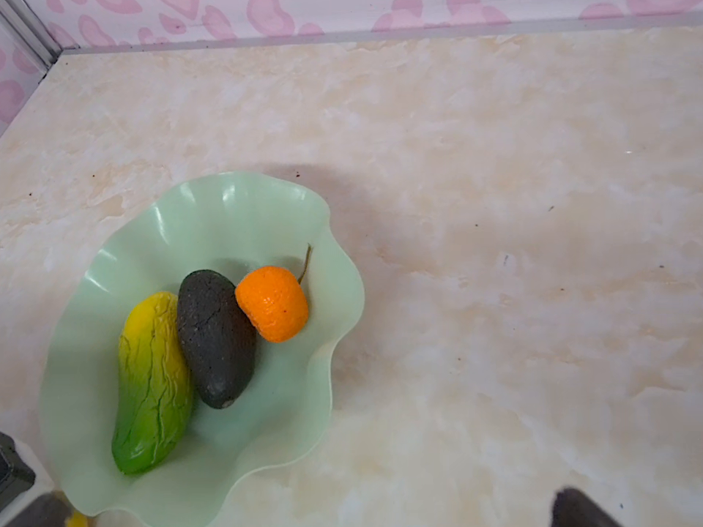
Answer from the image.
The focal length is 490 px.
Prompt: Which way, right or left, would I slide the gripper in a photo edit to move it away from the dark oval fruit seen at (217, 339)?
Response: right

Prompt: Which way in the image would the yellow-green fruit seen at (154, 376) need to slide to cover the orange-yellow fruit seen at (272, 297), left or right?
Response: right

Prompt: Viewing this photo the right way up, on which side of the orange-yellow fruit seen at (272, 297) does the yellow-green fruit seen at (154, 376) appear: right or left?
Response: left

